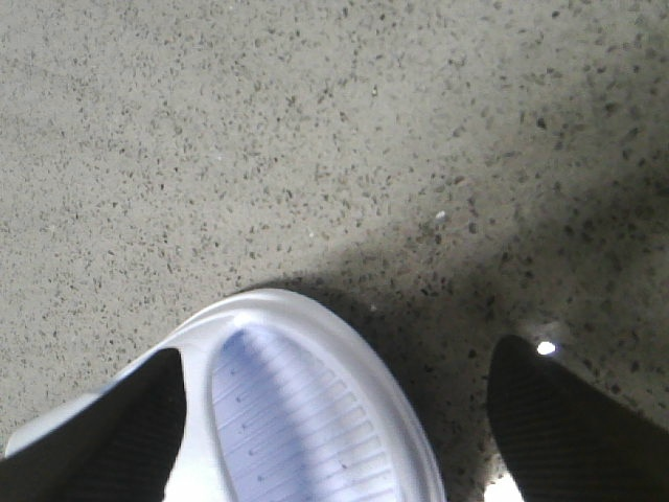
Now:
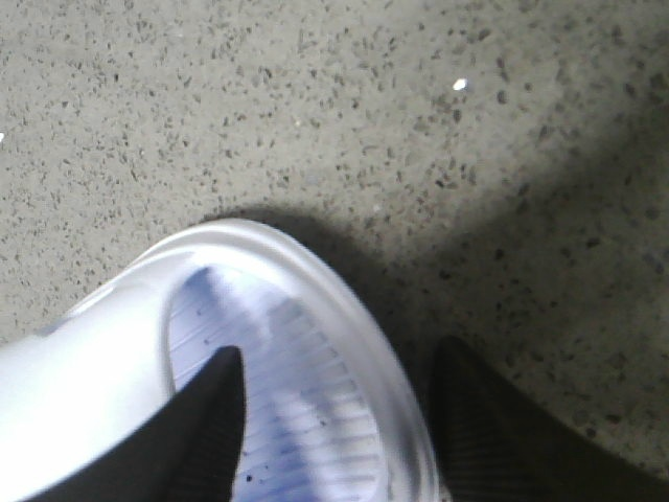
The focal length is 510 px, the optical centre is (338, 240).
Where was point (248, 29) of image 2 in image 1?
[275, 159]
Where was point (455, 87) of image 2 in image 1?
[436, 217]
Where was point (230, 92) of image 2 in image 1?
[257, 206]
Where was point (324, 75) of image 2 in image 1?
[334, 199]
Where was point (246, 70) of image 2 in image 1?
[271, 190]
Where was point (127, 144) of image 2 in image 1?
[166, 242]
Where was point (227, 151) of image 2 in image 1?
[251, 253]
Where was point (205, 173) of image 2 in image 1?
[231, 270]
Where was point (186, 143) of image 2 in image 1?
[217, 244]
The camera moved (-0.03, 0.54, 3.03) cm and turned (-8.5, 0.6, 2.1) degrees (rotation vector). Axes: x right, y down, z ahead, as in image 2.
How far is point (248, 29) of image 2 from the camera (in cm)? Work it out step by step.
Match in image 1: (275, 159)
Lens distortion: small
Corrected for the turn = (275, 159) rotated by (8.5, -0.6, -2.1) degrees = (263, 81)
Parallax in y = 81 - 29 = 52 px
Pixels from centre = 81 - 240 = -159 px
Depth = (focal length * move down - pixels from centre * move ahead) / parallax = (510 * 0.54 - (-159) * 3.03) / 52 = (275.4 - (-481.77)) / 52 = 757.17 / 52 = 14.6 cm
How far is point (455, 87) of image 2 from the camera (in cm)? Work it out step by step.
Match in image 1: (436, 217)
Lens distortion: small
Corrected for the turn = (436, 217) rotated by (8.5, -0.6, -2.1) degrees = (430, 137)
Parallax in y = 137 - 87 = 50 px
Pixels from centre = 137 - 240 = -103 px
Depth = (focal length * move down - pixels from centre * move ahead) / parallax = (510 * 0.54 - (-103) * 3.03) / 50 = (275.4 - (-312.09)) / 50 = 587.49 / 50 = 11.7 cm
